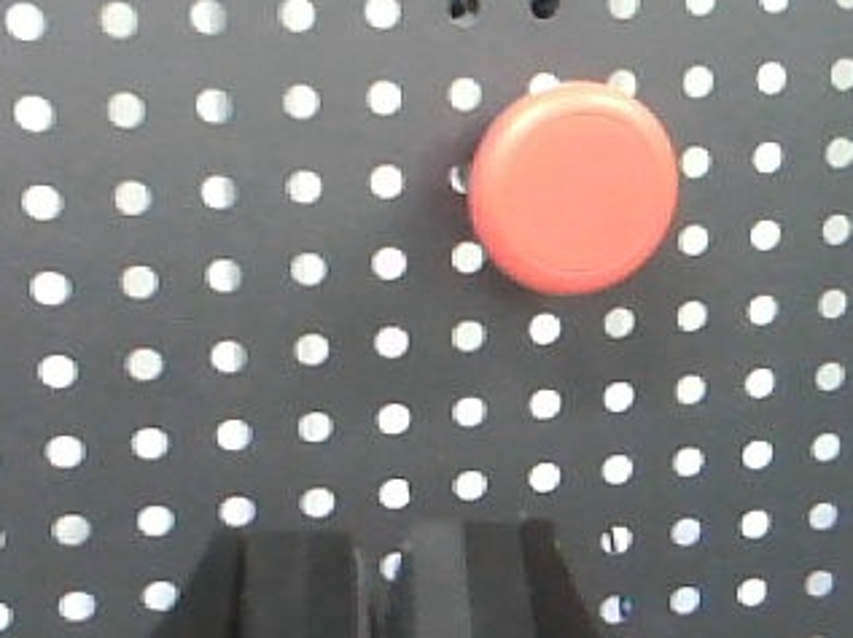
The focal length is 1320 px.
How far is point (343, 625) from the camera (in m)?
0.099
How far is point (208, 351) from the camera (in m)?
0.253
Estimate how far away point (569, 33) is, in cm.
25.5
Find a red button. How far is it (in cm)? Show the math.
Pixel: (574, 176)
Opposite edges: (573, 84), (573, 292)
Apparent size = 292 - 84 = 208 px
True size: about 3.9 cm
Distance = focal length * true size / apparent size = 1320 * 3.9 / 208 = 24.8 cm
